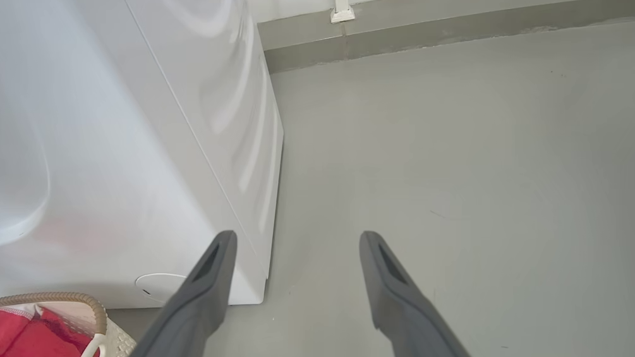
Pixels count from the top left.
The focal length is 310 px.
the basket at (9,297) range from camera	352mm.
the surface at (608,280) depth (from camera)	400mm.
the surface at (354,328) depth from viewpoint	402mm.
